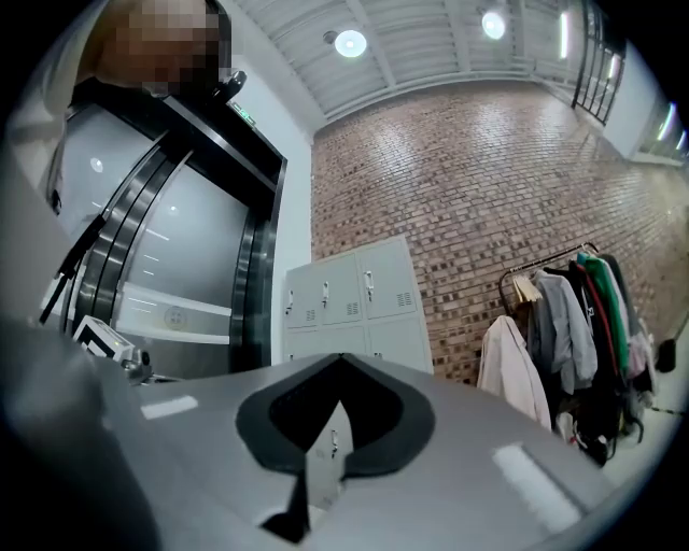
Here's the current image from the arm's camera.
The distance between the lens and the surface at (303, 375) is 0.07 m.
